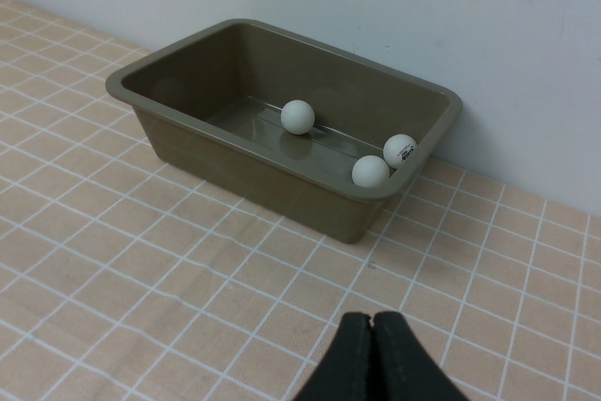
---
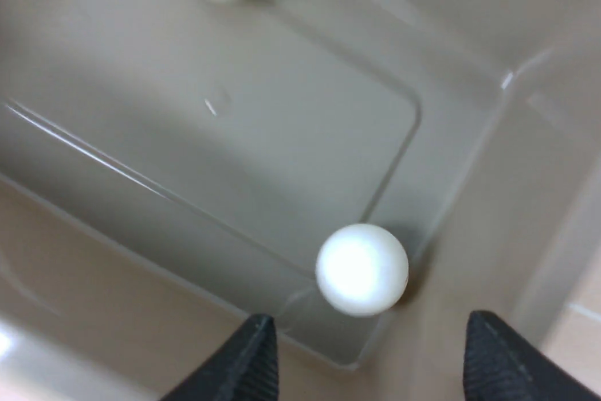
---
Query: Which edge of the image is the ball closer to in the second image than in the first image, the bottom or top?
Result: bottom
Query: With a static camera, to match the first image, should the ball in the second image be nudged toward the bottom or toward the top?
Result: toward the top
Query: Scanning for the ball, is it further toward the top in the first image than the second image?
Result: yes
